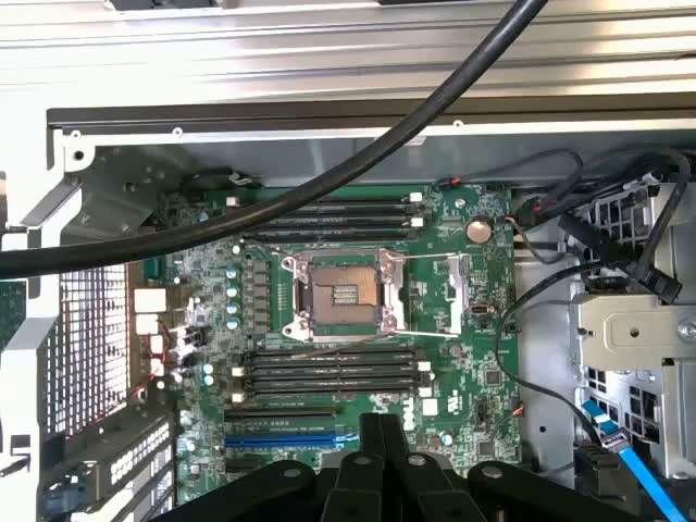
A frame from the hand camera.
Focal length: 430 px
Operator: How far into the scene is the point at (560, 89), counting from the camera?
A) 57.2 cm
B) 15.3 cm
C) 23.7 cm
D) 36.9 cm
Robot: D) 36.9 cm
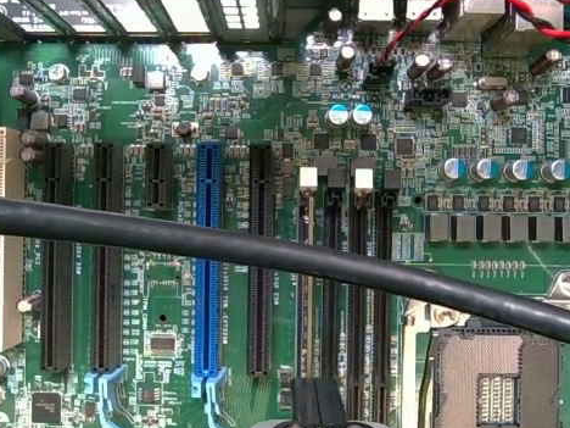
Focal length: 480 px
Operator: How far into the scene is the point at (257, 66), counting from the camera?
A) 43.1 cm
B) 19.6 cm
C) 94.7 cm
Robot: B) 19.6 cm
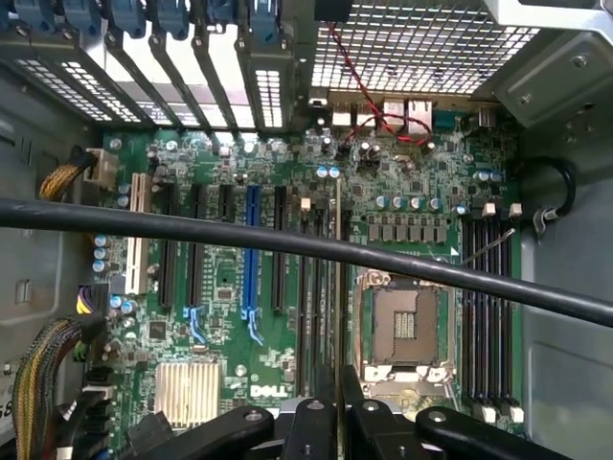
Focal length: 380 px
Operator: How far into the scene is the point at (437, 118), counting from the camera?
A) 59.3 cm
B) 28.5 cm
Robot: B) 28.5 cm
